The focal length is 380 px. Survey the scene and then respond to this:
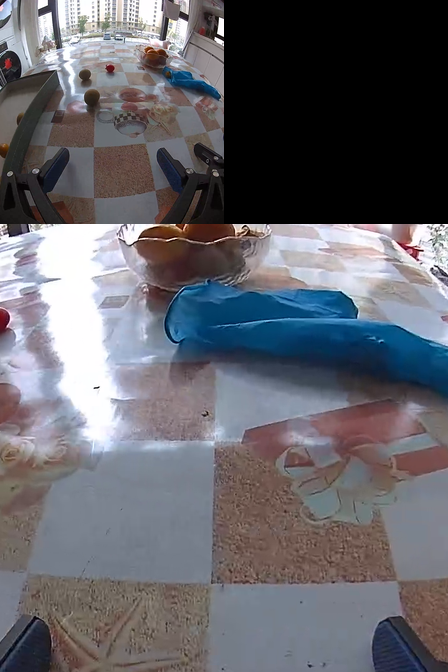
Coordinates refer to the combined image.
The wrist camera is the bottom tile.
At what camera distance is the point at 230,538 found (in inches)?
5.20

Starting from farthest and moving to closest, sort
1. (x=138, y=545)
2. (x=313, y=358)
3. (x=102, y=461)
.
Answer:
(x=313, y=358)
(x=102, y=461)
(x=138, y=545)

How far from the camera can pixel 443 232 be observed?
1.561 metres

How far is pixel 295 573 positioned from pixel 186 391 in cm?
10.7

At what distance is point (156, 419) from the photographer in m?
0.175

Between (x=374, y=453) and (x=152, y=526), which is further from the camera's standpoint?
(x=374, y=453)

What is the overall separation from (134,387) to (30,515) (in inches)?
3.41

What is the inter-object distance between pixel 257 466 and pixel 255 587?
53 mm

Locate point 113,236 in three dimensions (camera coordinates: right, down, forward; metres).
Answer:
(-0.140, -0.287, 0.440)

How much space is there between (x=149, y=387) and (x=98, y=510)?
0.078 m

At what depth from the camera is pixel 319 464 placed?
0.158 meters

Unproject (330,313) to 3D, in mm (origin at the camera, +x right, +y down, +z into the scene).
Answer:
(70, -92, 240)

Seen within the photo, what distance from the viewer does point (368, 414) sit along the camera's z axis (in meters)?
0.185

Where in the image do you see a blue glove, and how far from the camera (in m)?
(333, 337), 0.204 m

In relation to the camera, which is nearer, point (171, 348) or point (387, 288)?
point (171, 348)

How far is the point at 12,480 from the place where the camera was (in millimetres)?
148

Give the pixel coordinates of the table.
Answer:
(158, 524)

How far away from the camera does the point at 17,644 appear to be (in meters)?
0.081

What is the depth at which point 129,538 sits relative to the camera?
0.131 meters
